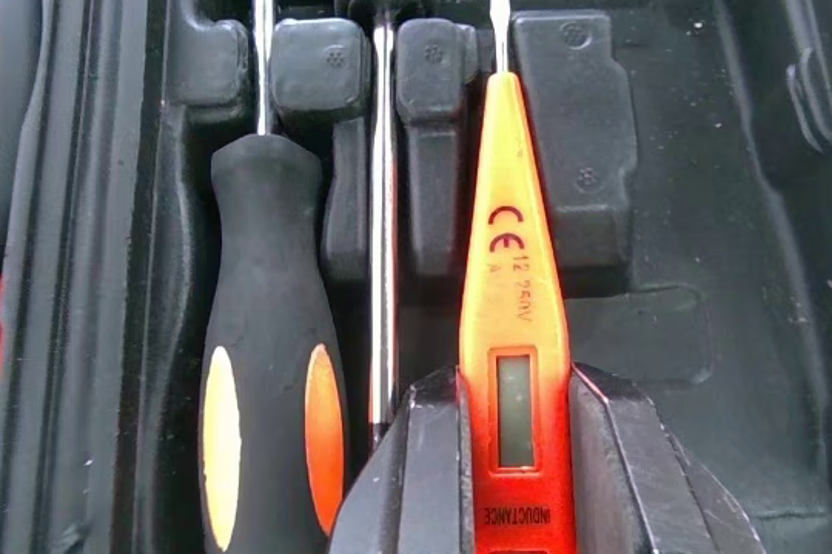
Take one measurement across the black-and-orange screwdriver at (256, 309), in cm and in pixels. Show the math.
Physical span ≈ 1.9 cm
Opposite edges: (211, 309), (328, 309)
Span in the image = 328 − 211 = 117 px
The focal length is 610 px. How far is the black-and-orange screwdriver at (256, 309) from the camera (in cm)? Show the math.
Depth = focal length × physical span ÷ span in the image = 610 × 1.9 ÷ 117 = 9.9 cm
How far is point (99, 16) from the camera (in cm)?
10.9
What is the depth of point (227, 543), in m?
0.09
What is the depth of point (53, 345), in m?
0.10
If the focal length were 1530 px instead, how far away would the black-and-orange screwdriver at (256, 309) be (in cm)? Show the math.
Depth = focal length × physical span ÷ span in the image = 1530 × 1.9 ÷ 117 = 24.8 cm
